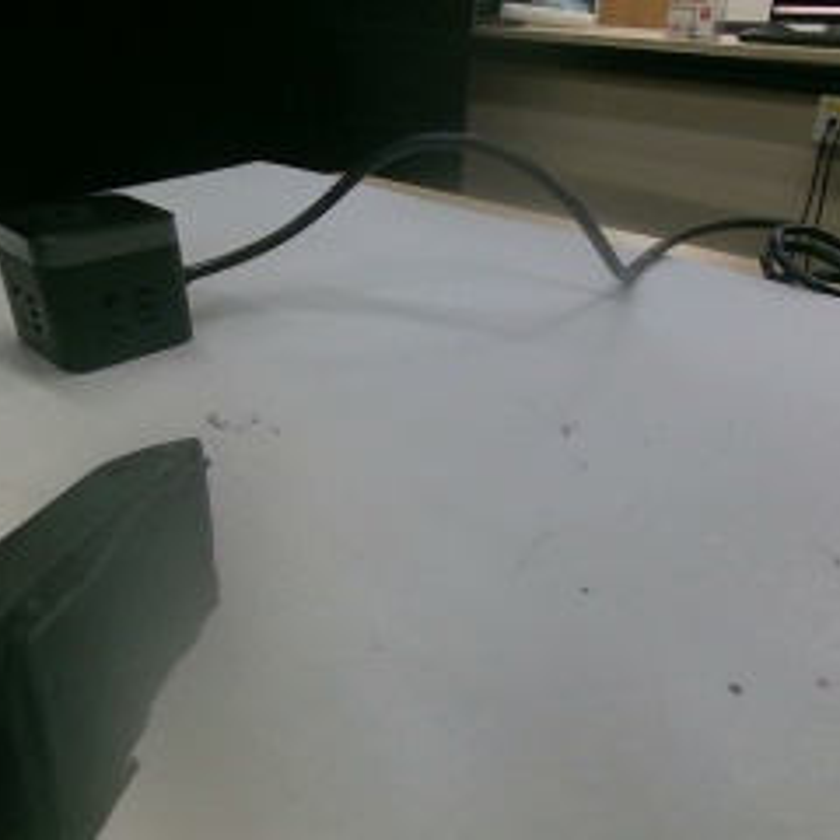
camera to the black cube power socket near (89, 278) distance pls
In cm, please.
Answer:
29.9 cm, roughly.
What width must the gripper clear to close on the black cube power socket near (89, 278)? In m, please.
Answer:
Just about 0.070 m.
